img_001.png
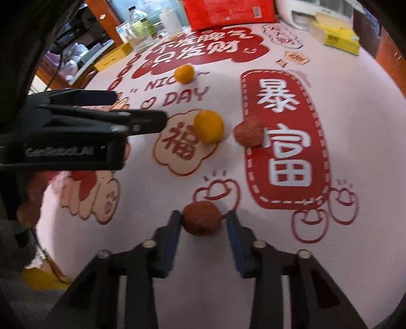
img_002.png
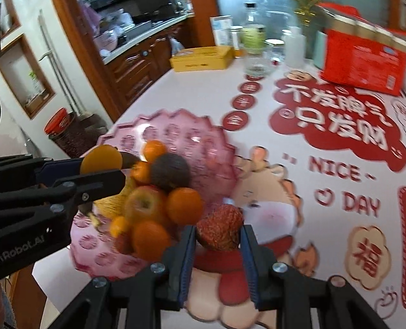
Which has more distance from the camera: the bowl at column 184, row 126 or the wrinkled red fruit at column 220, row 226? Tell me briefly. The bowl is more distant.
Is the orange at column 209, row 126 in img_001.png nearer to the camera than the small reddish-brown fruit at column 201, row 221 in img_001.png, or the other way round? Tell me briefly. The small reddish-brown fruit, by the look of it.
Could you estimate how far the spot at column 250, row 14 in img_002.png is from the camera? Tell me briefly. The spot at column 250, row 14 in img_002.png sits about 44.6 cm away.
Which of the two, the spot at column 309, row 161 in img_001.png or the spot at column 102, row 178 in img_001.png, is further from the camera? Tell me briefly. The farther one is the spot at column 102, row 178 in img_001.png.
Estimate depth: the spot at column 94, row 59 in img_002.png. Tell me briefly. It's 91.6 cm away.
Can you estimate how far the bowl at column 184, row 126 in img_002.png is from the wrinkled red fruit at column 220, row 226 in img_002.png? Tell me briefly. I'd say 22.2 cm.
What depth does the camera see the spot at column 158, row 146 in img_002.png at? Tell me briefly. Its depth is about 29.8 cm.
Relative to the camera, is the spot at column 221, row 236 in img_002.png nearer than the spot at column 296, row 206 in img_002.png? Yes
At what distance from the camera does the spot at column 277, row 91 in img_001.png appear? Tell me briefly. The camera is 16.8 cm from the spot at column 277, row 91 in img_001.png.
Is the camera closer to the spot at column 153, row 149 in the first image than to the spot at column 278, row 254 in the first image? No
